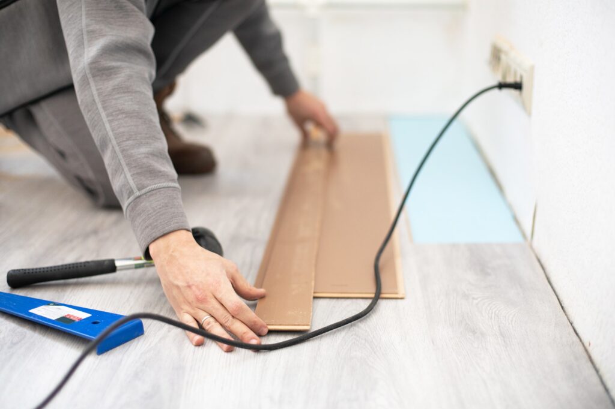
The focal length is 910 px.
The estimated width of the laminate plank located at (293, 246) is 10 cm.
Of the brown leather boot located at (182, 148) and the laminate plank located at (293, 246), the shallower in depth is the laminate plank.
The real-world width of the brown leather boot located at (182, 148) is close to 9 cm.
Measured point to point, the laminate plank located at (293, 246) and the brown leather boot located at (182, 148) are 58 cm apart.
